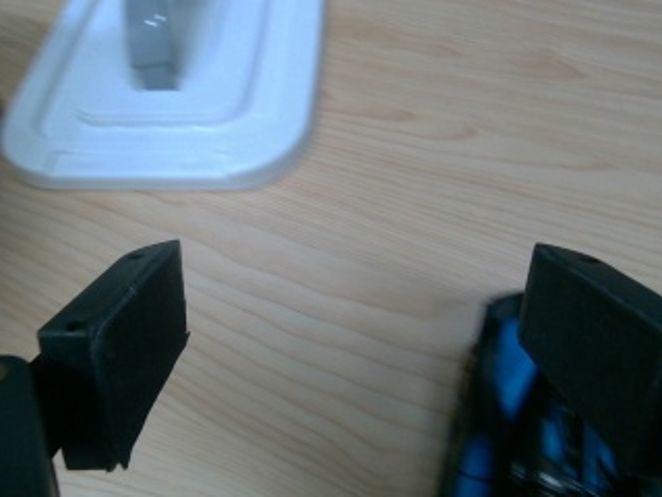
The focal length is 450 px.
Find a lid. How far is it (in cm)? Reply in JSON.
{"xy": [170, 106], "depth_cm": 24.2}
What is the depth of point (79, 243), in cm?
21.4
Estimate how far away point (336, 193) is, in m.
0.22
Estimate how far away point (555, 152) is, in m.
0.22
